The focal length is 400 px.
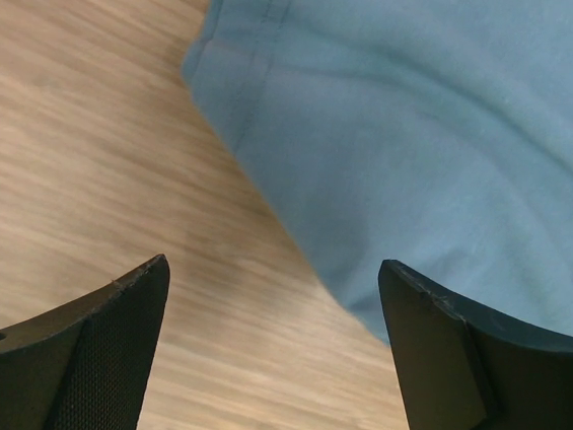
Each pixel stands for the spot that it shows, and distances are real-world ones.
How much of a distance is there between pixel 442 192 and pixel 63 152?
15.9cm

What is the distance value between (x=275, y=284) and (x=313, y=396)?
2.41 inches

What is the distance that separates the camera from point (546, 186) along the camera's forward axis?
7.45 inches

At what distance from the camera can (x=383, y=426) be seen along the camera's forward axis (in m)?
0.200

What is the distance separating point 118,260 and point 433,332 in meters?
0.123

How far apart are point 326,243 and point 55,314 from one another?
0.364ft

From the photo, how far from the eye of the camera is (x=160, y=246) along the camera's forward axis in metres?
0.164

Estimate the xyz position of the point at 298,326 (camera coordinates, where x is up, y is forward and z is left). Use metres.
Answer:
(-0.051, 0.181, -0.006)

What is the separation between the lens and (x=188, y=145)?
158mm

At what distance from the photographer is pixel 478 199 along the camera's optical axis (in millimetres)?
184

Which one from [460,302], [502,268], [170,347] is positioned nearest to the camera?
[460,302]

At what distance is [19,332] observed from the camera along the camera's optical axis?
0.081 meters

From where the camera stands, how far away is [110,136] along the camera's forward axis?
15.2 centimetres

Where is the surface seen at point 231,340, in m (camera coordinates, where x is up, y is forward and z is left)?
(-0.056, 0.177, 0.025)

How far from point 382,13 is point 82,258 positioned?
6.16 inches

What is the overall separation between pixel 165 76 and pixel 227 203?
54 millimetres

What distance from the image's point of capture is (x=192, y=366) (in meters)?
0.176

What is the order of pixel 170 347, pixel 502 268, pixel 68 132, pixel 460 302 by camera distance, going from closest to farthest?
pixel 460 302
pixel 68 132
pixel 170 347
pixel 502 268

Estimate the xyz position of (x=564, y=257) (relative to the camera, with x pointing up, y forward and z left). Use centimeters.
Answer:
(-2.1, 19.9, -14.0)

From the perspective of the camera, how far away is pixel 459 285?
0.191 m

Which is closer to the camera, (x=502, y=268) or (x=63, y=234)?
(x=63, y=234)

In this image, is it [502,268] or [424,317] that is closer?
[424,317]

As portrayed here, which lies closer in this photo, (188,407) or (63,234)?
(63,234)
